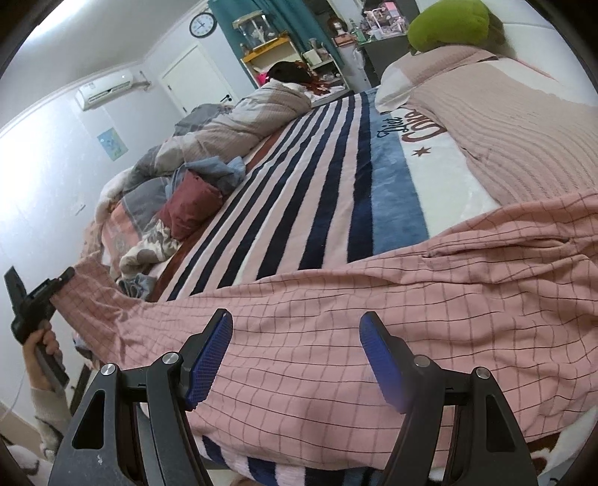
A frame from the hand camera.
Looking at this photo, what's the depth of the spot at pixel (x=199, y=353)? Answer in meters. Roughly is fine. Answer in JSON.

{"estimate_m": 0.08}

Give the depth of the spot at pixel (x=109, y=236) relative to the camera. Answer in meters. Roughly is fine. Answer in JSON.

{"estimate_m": 0.65}

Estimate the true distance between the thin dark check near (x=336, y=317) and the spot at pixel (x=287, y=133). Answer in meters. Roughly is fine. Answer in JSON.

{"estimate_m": 0.93}

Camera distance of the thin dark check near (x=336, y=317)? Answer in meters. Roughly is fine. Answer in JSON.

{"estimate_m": 0.19}

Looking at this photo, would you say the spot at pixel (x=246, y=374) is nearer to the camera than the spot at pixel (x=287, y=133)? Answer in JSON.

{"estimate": true}

